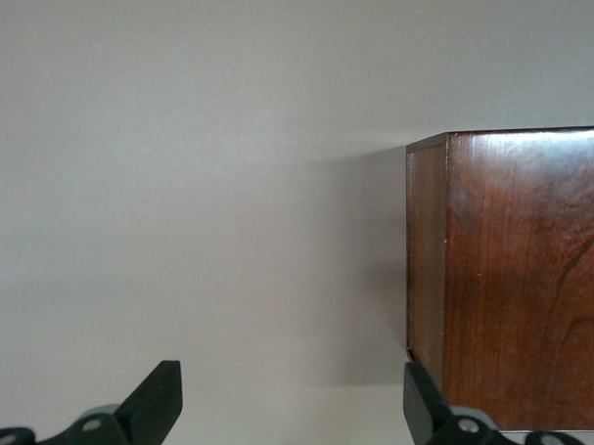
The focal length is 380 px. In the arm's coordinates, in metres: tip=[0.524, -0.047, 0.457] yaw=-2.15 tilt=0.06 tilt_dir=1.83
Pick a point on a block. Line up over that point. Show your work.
Block: pixel (516, 212)
Going straight down, the gripper lands at: (322, 238)
Offset right in the picture ≈ 0.210 m
Offset up in the picture ≈ 0.054 m
Picture right, in the arm's axes = (cos(yaw), sin(yaw)) = (cos(-2.15), sin(-2.15)) = (-0.547, -0.837)
Picture up, in the arm's axes = (-sin(yaw), cos(yaw)) = (0.837, -0.547)
Move = offset right × picture right + offset up × picture up = 0.210 × (-0.547, -0.837) + 0.054 × (0.837, -0.547) = (-0.070, -0.205) m
New position = tip + move = (0.524, -0.047) + (-0.070, -0.205) = (0.454, -0.252) m
Distance to move = √((-0.070)² + (-0.205)²) = 0.217 m
Lined up before the move (within 0.02 m)? 0.217 ≥ 0.02, so no
